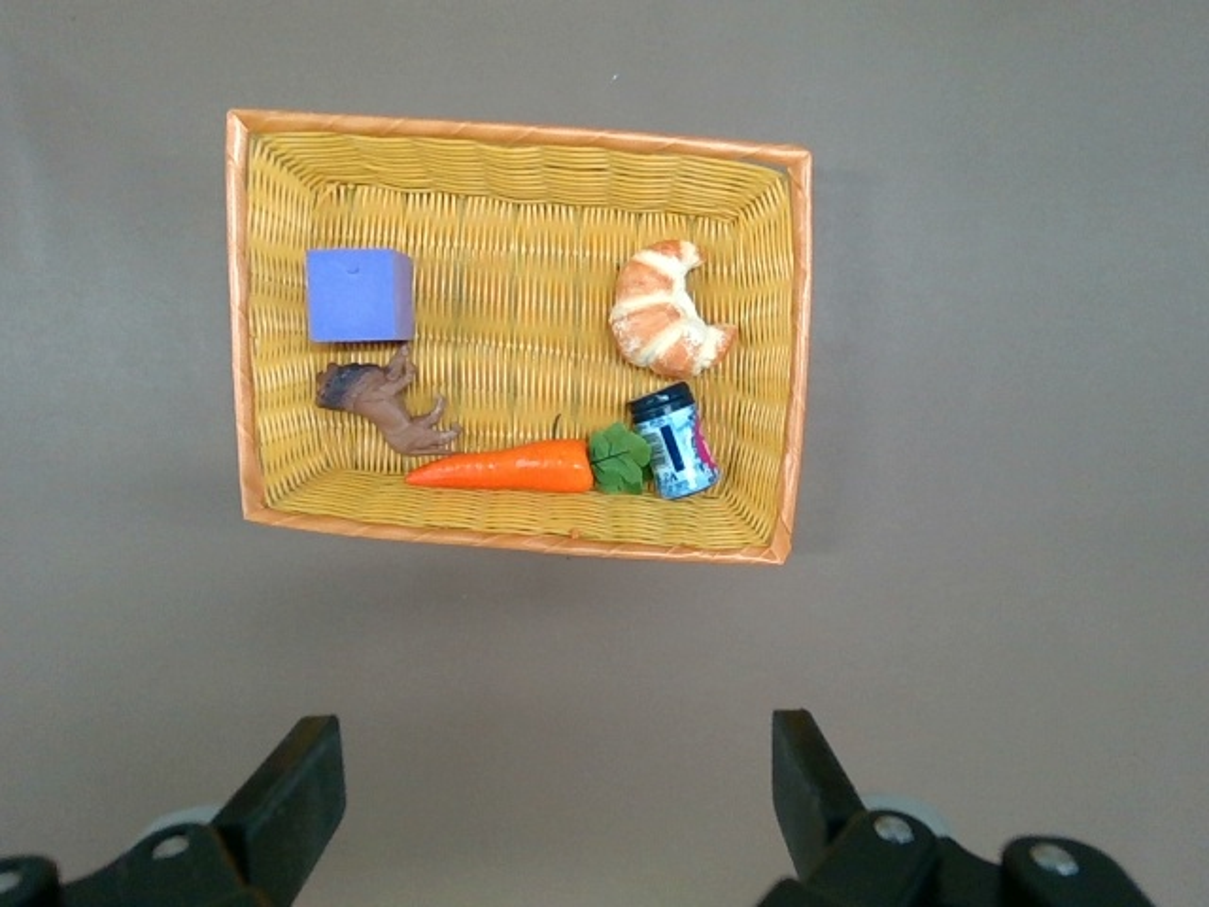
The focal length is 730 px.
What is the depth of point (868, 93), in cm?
53.9
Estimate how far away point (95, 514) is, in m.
0.59
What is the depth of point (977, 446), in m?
0.57
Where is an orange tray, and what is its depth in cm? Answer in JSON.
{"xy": [242, 320], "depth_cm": 49.9}
